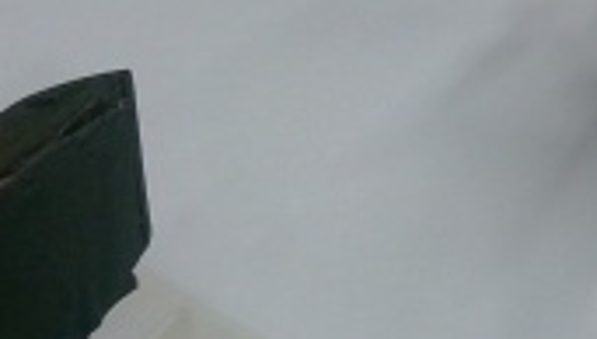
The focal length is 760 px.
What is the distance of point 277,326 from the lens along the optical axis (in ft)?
0.988

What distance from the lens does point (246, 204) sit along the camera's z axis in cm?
34.7

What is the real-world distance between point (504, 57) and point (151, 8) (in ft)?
0.692

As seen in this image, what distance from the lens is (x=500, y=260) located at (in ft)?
1.067

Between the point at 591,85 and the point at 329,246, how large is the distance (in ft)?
0.653

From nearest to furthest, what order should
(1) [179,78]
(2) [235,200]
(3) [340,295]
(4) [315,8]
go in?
(3) [340,295], (2) [235,200], (1) [179,78], (4) [315,8]

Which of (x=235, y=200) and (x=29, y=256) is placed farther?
(x=235, y=200)

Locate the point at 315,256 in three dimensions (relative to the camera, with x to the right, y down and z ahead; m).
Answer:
(0.009, 0.036, 0.325)

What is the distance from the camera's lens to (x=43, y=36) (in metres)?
0.434

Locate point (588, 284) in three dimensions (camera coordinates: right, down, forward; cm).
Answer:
(12.4, 5.0, 31.6)

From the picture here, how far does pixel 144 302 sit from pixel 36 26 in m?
0.238

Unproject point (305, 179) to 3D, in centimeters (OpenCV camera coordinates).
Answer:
(0.4, 0.4, 35.8)

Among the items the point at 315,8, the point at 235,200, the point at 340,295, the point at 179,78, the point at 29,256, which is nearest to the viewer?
the point at 29,256

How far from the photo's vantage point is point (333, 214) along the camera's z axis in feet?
1.126

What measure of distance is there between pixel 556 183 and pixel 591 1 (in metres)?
0.196

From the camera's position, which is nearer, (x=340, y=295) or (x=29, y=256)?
(x=29, y=256)

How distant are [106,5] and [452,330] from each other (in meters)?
0.284

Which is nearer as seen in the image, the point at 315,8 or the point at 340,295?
the point at 340,295

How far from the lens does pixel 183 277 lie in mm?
317

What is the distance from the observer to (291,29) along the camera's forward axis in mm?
451

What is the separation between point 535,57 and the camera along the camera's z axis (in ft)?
1.444

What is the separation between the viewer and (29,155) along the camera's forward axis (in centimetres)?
7.3

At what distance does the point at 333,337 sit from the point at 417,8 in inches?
9.90
